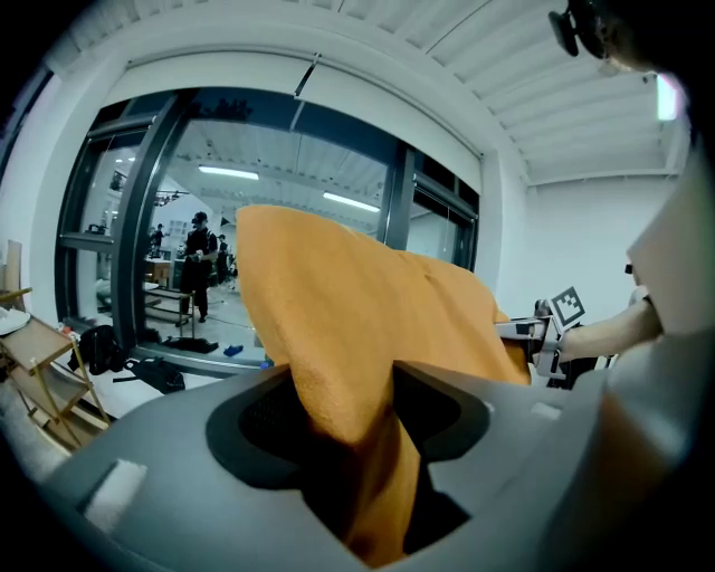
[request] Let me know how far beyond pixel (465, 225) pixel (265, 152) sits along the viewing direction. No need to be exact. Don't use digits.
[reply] Seventy-five centimetres
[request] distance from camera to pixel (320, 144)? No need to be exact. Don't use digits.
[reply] One hundred ninety-nine centimetres
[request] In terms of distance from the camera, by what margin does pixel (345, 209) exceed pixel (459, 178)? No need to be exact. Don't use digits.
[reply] Three hundred twenty-nine centimetres
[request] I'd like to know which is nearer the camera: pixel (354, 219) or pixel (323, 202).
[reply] Pixel (323, 202)
